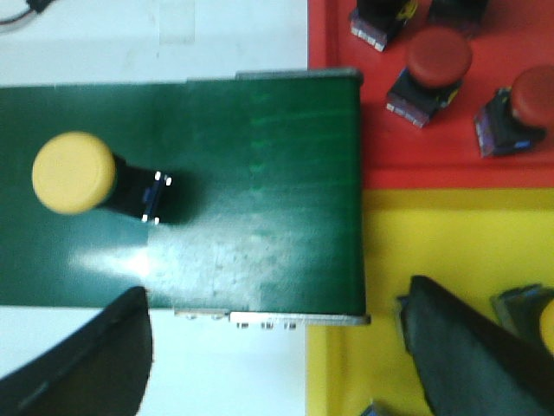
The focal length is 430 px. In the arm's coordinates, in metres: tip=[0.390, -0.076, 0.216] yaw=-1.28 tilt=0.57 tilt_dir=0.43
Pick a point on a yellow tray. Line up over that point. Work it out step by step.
Yellow tray: at (483, 242)
Going straight down, the gripper lands at: (305, 300)
Gap right in the image ≈ 0.124 m
Gap up in the image ≈ 0.036 m
Image right, in the arm's axes = (cos(yaw), sin(yaw)) = (cos(-1.28), sin(-1.28)) = (0.287, -0.958)
Image up, in the arm's axes = (-sin(yaw), cos(yaw)) = (0.958, 0.287)
Move = gap right · image right + gap up · image up = 0.124 · (0.287, -0.958) + 0.036 · (0.958, 0.287) = (0.070, -0.108) m
New position = tip + move = (0.390, -0.076) + (0.070, -0.108) = (0.460, -0.184) m
Distance to move = √(0.070² + (-0.108)²) = 0.129 m
Lined up already (within 0.02 m)? 0.129 ≥ 0.02, so no
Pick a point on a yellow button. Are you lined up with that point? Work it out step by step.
Yellow button: at (74, 166)
Going straight down, the gripper lands at: (305, 300)
Gap right in the image ≈ -0.102 m
Gap up in the image ≈ 0.064 m
Image right, in the arm's axes = (cos(yaw), sin(yaw)) = (cos(-1.28), sin(-1.28)) = (0.287, -0.958)
Image up, in the arm's axes = (-sin(yaw), cos(yaw)) = (0.958, 0.287)
Move = gap right · image right + gap up · image up = -0.102 · (0.287, -0.958) + 0.064 · (0.958, 0.287) = (0.032, 0.116) m
New position = tip + move = (0.390, -0.076) + (0.032, 0.116) = (0.422, 0.040) m
Distance to move = √(0.032² + 0.116²) = 0.120 m
Lined up (within 0.02 m)? 0.120 ≥ 0.02, so no
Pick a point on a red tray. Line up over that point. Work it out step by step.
Red tray: at (437, 155)
Going straight down, the gripper lands at: (305, 300)
Gap right in the image ≈ 0.097 m
Gap up in the image ≈ 0.100 m
Image right, in the arm's axes = (cos(yaw), sin(yaw)) = (cos(-1.28), sin(-1.28)) = (0.287, -0.958)
Image up, in the arm's axes = (-sin(yaw), cos(yaw)) = (0.958, 0.287)
Move = gap right · image right + gap up · image up = 0.097 · (0.287, -0.958) + 0.100 · (0.958, 0.287) = (0.124, -0.064) m
New position = tip + move = (0.390, -0.076) + (0.124, -0.064) = (0.514, -0.140) m
Distance to move = √(0.124² + (-0.064)²) = 0.140 m
Lined up already (within 0.02 m)? 0.140 ≥ 0.02, so no
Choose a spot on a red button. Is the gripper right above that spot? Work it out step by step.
Red button: at (439, 54)
Going straight down, the gripper lands at: (305, 300)
Gap right in the image ≈ 0.084 m
Gap up in the image ≈ 0.140 m
Image right, in the arm's axes = (cos(yaw), sin(yaw)) = (cos(-1.28), sin(-1.28)) = (0.287, -0.958)
Image up, in the arm's axes = (-sin(yaw), cos(yaw)) = (0.958, 0.287)
Move = gap right · image right + gap up · image up = 0.084 · (0.287, -0.958) + 0.140 · (0.958, 0.287) = (0.158, -0.040) m
New position = tip + move = (0.390, -0.076) + (0.158, -0.040) = (0.548, -0.116) m
Distance to move = √(0.158² + (-0.040)²) = 0.163 m
Lined up (within 0.02 m)? 0.163 ≥ 0.02, so no
